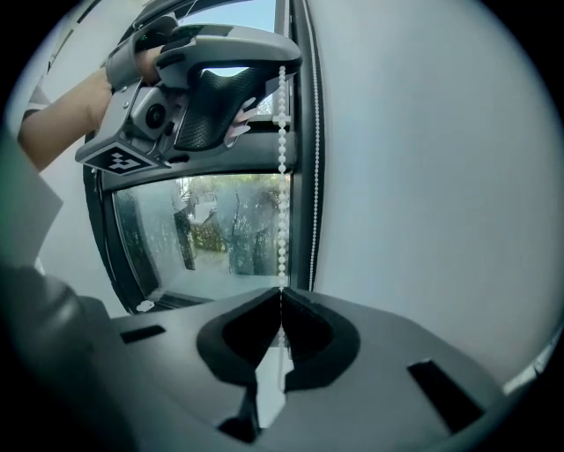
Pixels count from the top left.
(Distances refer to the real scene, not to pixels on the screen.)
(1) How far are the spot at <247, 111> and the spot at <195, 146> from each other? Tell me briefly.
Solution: Straight line: 2.0 inches.
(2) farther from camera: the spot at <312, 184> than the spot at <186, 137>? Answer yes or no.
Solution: yes
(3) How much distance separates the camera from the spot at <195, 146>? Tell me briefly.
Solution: Roughly 3.3 inches.
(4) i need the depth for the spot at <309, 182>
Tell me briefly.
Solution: About 7.6 inches from the camera.
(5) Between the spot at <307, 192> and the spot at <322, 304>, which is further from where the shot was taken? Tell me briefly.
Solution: The spot at <307, 192> is the more distant one.
